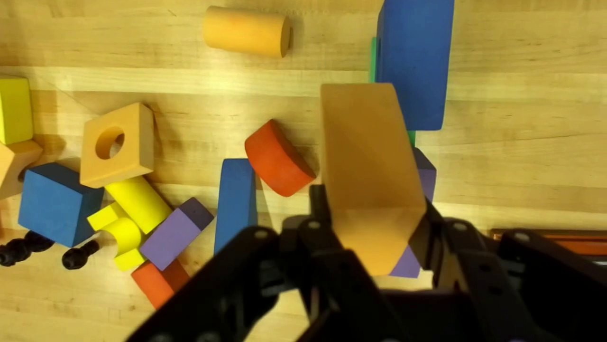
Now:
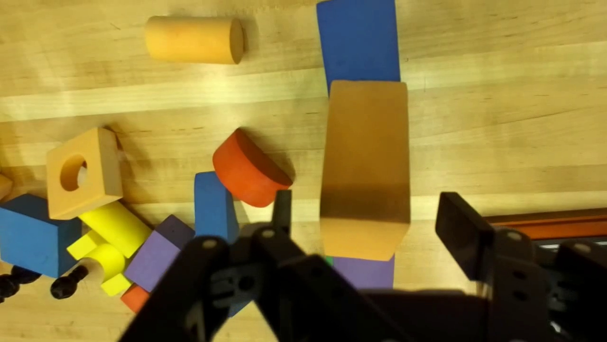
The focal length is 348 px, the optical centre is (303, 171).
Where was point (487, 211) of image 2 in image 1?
[498, 223]
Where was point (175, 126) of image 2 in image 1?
[212, 111]
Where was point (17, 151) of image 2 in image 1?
[54, 119]
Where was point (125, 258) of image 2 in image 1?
[142, 234]
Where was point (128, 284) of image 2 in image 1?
[141, 260]
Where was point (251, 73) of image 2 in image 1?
[292, 69]
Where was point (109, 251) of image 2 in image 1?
[128, 225]
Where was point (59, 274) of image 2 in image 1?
[73, 245]
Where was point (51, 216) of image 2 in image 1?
[81, 182]
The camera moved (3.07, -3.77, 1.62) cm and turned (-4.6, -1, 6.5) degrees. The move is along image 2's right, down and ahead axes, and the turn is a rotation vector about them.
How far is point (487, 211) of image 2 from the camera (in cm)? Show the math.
Match in image 1: (498, 223)
Lens distortion: small
With the camera's turn undone = (498, 223) rotated by (4.6, 1, -6.5) degrees = (508, 172)
Parallax in y = 172 - 211 = -39 px
Pixels from centre = 172 - 171 = 1 px
Depth = (focal length * move down - pixels from centre * move ahead) / parallax = (348 * (-3.77) - 1 * 1.62) / (-39) = (-1311.96 - 1.62) / (-39) = -1313.58 / (-39) = 33.7 cm
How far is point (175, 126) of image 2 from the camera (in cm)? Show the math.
Match in image 1: (212, 111)
Lens distortion: small
With the camera's turn undone = (212, 111) rotated by (4.6, 1, -6.5) degrees = (209, 93)
Parallax in x = 209 - 175 = 34 px
Pixels from centre = 209 - 303 = -94 px
Depth = (focal length * move right - pixels from centre * move ahead) / parallax = (348 * 3.07 - (-94) * 1.62) / 34 = (1068.36 - (-152.28)) / 34 = 1220.64 / 34 = 35.9 cm
